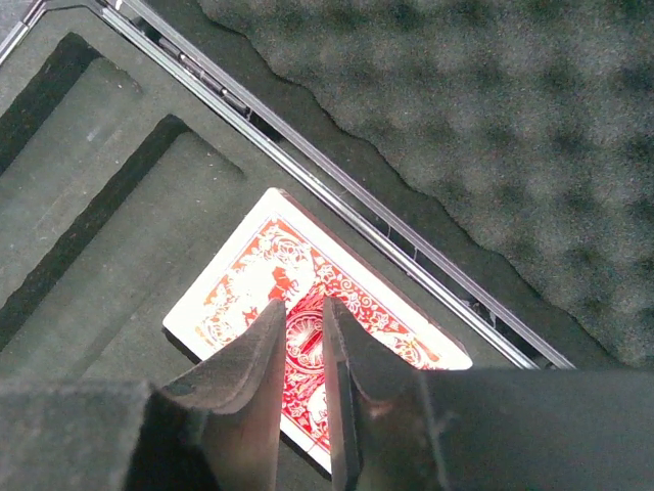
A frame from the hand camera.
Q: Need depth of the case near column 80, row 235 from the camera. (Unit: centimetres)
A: 17.7 cm
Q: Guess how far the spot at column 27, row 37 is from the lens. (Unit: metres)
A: 0.168 m
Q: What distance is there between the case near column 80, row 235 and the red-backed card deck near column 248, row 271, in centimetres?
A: 7.9 cm
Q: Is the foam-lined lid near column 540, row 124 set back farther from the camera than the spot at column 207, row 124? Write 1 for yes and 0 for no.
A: 0
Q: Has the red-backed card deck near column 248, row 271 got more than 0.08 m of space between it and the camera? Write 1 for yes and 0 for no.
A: 1
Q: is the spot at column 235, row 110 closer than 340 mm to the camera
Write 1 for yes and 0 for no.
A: 1
